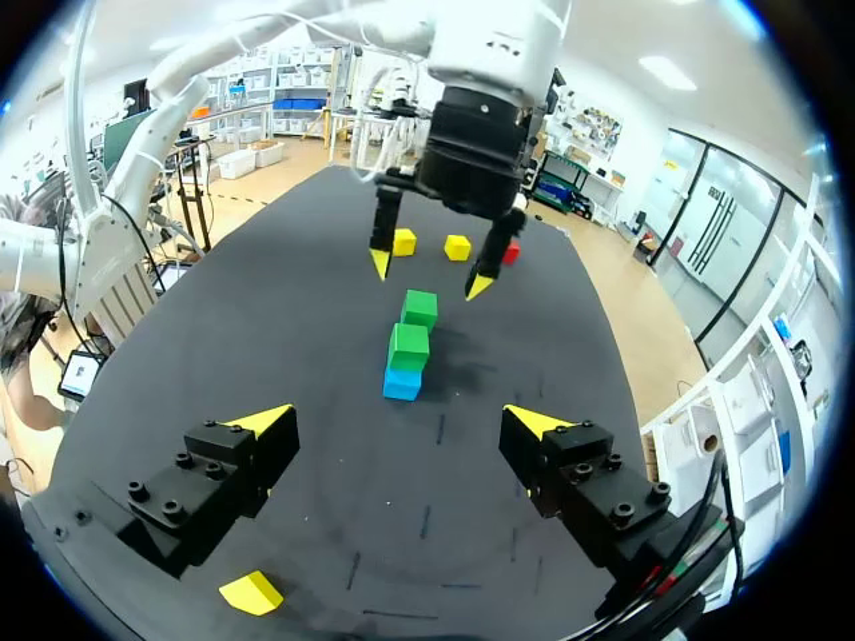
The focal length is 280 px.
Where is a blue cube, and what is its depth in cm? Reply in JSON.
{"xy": [402, 386], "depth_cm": 24.4}
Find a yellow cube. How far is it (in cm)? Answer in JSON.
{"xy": [458, 247], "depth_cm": 43.3}
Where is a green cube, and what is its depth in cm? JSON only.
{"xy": [408, 343], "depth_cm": 23.5}
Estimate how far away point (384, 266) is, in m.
0.28
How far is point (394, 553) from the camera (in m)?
0.16
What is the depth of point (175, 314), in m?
0.26
